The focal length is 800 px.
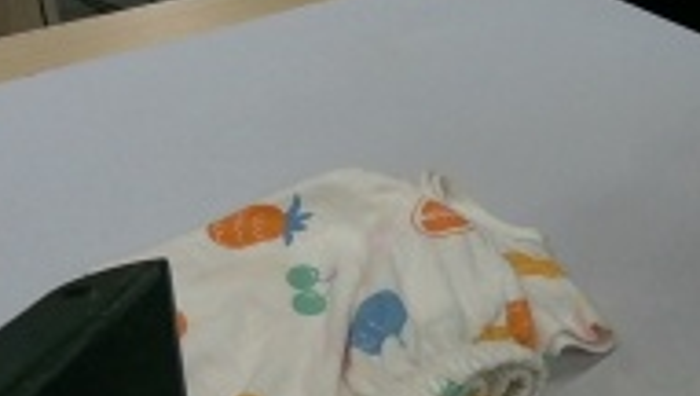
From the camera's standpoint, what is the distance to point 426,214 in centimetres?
33.7

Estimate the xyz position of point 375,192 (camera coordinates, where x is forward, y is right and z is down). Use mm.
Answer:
(352, 13, -2)

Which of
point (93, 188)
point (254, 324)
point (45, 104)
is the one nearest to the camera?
point (254, 324)

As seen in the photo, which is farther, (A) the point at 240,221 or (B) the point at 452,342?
(A) the point at 240,221

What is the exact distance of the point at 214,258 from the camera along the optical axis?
334mm

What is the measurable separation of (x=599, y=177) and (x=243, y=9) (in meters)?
0.32

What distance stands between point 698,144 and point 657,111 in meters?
0.04

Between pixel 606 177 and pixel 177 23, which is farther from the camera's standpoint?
pixel 177 23

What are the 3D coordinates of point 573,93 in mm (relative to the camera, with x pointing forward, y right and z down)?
(483, 140, -66)

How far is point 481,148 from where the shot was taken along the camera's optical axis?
1.399 feet

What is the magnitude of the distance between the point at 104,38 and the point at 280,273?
0.30 meters

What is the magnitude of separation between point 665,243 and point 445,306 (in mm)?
134

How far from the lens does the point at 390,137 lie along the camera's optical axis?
0.43 m

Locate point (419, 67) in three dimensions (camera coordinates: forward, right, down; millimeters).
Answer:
(503, 46, -82)

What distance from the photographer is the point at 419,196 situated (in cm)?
34.6

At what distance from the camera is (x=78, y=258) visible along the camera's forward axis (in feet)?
1.14

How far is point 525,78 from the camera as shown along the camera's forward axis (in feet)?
1.63

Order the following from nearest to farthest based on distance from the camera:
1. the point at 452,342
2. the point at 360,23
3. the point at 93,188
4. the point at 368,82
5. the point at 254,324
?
the point at 452,342 → the point at 254,324 → the point at 93,188 → the point at 368,82 → the point at 360,23

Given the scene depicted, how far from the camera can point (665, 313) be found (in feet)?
1.05

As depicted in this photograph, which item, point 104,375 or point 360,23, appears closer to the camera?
point 104,375

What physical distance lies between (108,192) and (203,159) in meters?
0.05

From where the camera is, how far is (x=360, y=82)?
1.590ft

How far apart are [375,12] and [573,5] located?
15.6 centimetres
